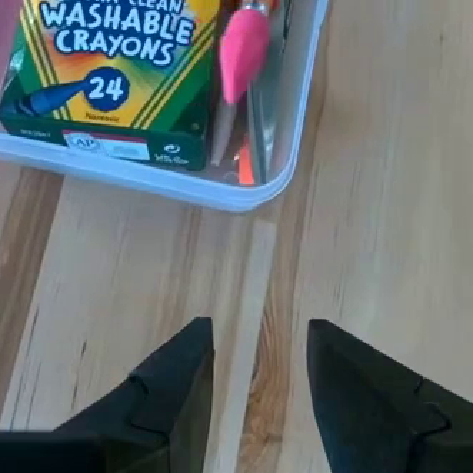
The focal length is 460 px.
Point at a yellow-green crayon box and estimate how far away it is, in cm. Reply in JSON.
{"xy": [113, 57], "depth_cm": 15.9}
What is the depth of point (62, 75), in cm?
15.8
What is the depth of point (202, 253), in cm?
18.4
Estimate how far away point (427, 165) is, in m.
0.198
